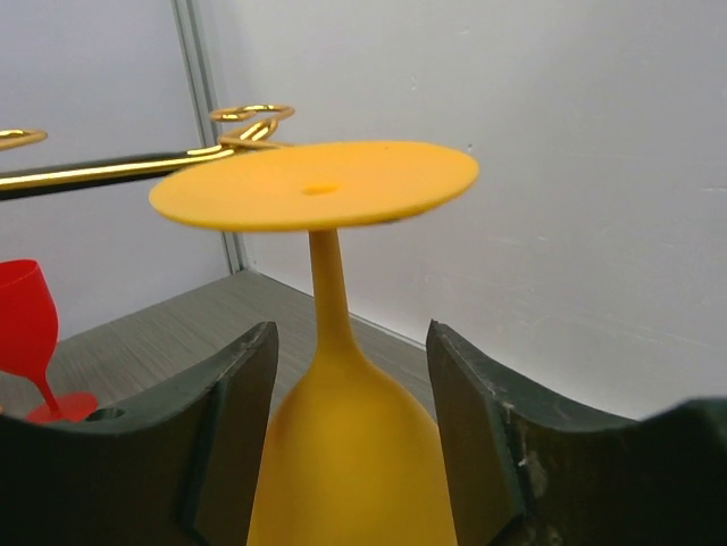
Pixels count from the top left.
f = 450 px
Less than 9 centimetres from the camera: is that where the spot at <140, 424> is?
Yes
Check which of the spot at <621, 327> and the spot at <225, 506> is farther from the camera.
The spot at <621, 327>, by depth.
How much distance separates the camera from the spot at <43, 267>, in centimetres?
Looks like 63.9 centimetres.
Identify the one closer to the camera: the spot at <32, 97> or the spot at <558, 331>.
The spot at <558, 331> is the nearer one.
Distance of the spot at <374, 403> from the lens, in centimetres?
Approximately 12.3 centimetres.
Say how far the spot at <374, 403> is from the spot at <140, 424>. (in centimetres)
~7.1 centimetres
